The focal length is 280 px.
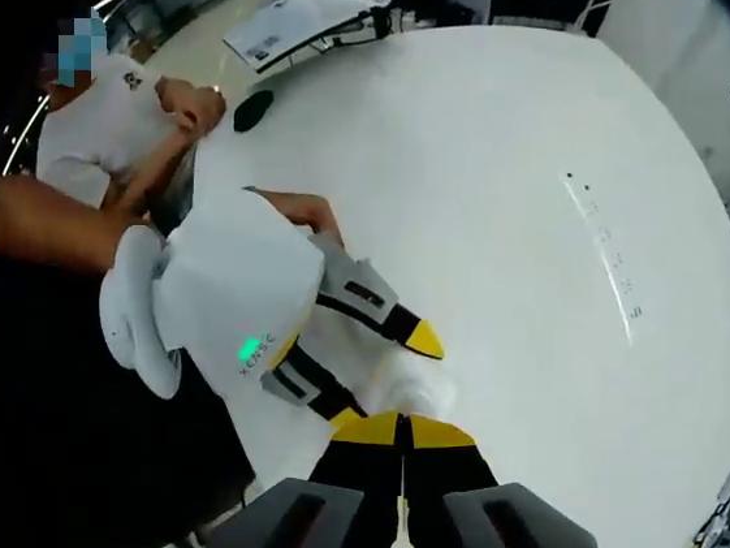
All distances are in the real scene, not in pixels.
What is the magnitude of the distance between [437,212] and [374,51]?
39.9 centimetres

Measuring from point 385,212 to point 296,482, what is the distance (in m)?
0.286

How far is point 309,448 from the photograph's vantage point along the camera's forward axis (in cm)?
25.9

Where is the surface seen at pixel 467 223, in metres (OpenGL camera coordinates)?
(0.112, 0.057, -0.285)

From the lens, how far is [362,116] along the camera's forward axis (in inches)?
14.22

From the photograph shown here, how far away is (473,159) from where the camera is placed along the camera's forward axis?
30.4 cm

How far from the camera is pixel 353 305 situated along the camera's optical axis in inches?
7.01

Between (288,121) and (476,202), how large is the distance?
0.323 meters

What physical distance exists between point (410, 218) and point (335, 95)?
0.272 meters

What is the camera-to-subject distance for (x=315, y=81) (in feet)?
1.361

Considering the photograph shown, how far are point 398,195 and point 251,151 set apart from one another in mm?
261

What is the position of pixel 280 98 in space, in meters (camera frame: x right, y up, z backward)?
(-0.162, 0.325, -0.419)

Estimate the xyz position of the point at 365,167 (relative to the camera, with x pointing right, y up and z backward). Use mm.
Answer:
(-2, 136, -333)

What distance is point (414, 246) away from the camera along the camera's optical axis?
0.948ft

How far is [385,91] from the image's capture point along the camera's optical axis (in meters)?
0.369

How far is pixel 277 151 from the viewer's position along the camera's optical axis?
0.376 m

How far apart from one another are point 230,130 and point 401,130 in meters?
0.321

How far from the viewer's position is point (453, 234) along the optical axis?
0.285 m
